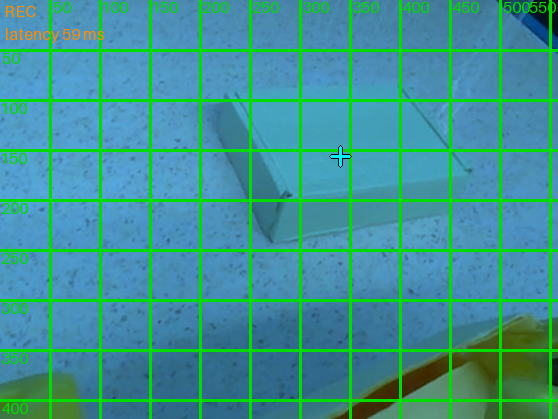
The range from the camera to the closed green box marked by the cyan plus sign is 0.375 m.
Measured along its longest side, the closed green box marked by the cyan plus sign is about 0.156 m.
